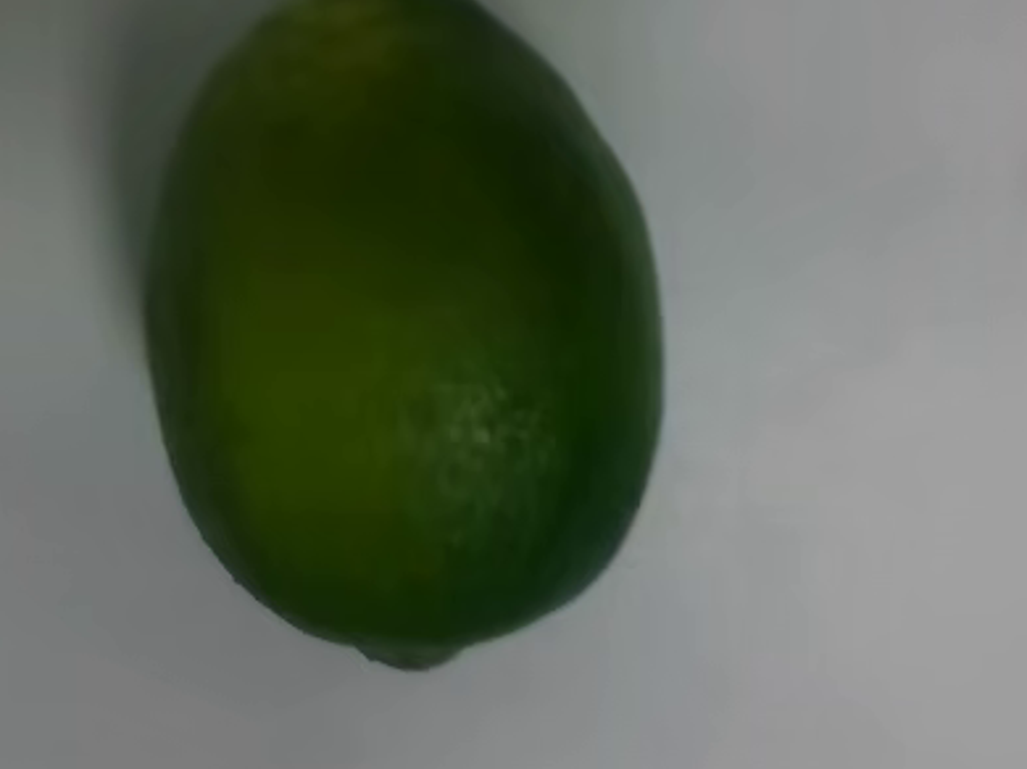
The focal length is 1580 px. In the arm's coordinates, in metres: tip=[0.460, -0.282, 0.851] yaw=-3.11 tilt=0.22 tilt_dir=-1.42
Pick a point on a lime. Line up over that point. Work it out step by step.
Lime: pixel (406, 314)
Going straight down, the gripper lands at: (478, 496)
Gap right in the picture ~ -0.007 m
Gap up in the picture ~ 0.019 m
Picture right, in the arm's axes = (cos(yaw), sin(yaw)) = (cos(-3.11), sin(-3.11)) = (-1.000, -0.032)
Picture up, in the arm's axes = (-sin(yaw), cos(yaw)) = (0.032, -1.000)
Move = gap right * picture right + gap up * picture up = -0.007 * (-1.000, -0.032) + 0.019 * (0.032, -1.000) = (0.008, -0.019) m
New position = tip + move = (0.460, -0.282) + (0.008, -0.019) = (0.468, -0.301) m
Length of the move = sqrt(0.008**2 + (-0.019)**2) = 0.021 m
Lined up to begin with (within 0.02 m)? 0.021 >= 0.02, so no
